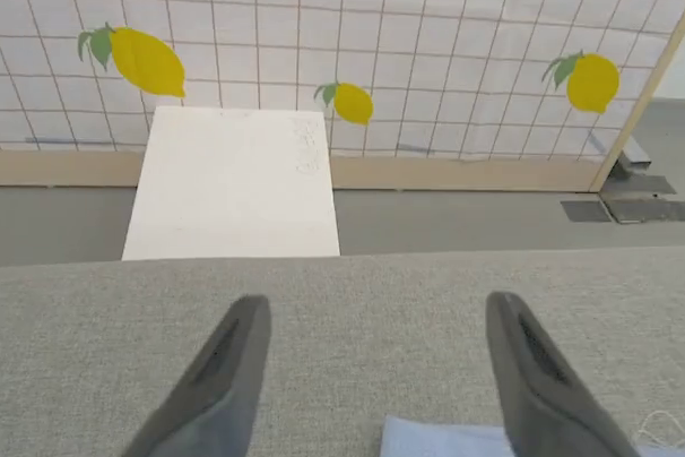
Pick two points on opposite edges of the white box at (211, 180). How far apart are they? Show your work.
Physical size ≈ 20.7 cm
Opposite edges: (138, 182), (330, 179)
Size in pixels = sqrt((330 - 138)^2 + (182 - 179)^2) = 192 px
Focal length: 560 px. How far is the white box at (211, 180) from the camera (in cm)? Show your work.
Distance from the camera = focal length * physical size / size in pixels = 560 * 20.7 / 192 = 60.4 cm
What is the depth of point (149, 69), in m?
0.640
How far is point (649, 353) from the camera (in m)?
0.257
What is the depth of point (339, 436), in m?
0.214
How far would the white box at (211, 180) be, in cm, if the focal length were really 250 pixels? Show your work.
Distance from the camera = focal length * physical size / size in pixels = 250 * 20.7 / 192 = 27.0 cm
